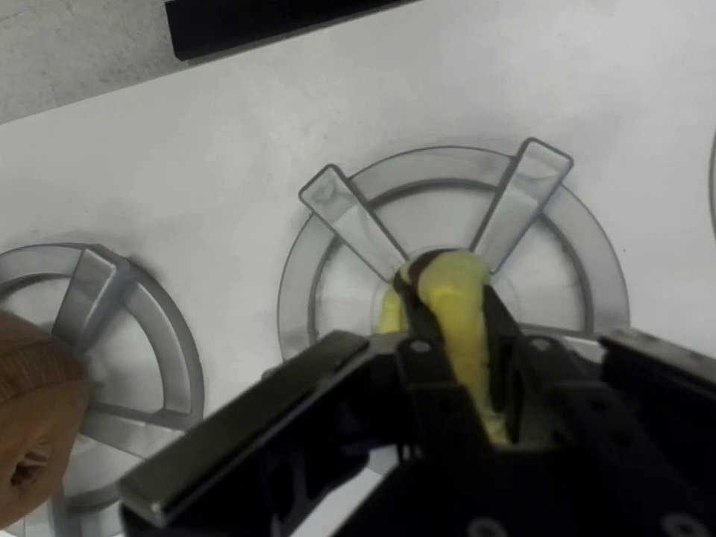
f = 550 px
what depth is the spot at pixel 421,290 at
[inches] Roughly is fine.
About 6 in.

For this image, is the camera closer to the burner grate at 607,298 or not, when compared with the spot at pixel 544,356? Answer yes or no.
No.

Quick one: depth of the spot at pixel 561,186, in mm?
About 195 mm.

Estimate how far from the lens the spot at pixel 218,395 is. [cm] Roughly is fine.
About 23 cm.

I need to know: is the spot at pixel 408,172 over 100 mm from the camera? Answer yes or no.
Yes.

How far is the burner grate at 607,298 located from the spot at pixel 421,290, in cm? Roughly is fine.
About 8 cm.

